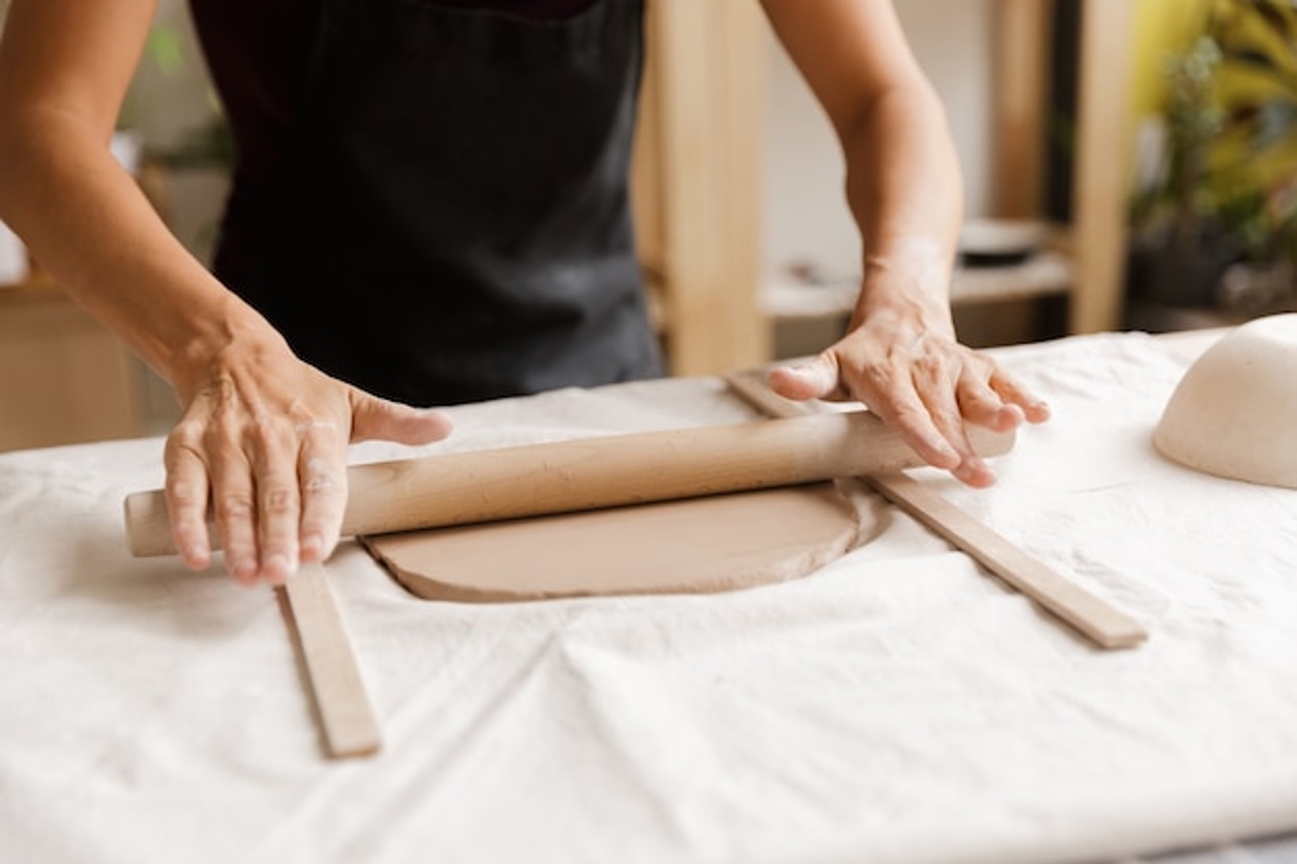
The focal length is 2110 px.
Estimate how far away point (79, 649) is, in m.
0.917
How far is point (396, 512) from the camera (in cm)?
101.5
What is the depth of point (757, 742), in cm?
82.8
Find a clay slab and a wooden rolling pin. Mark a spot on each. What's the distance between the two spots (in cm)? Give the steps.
Clay slab: at (630, 550), depth ≈ 99.7 cm
Wooden rolling pin: at (597, 475), depth ≈ 103.6 cm
Gap in the image plane ≈ 3.8 cm
Depth gap = 103.6 - 99.7 = 3.9 cm
Distance = sqrt(gap in the image plane^2 + depth gap^2) = sqrt(3.8^2 + 3.9^2) = 5.4 cm
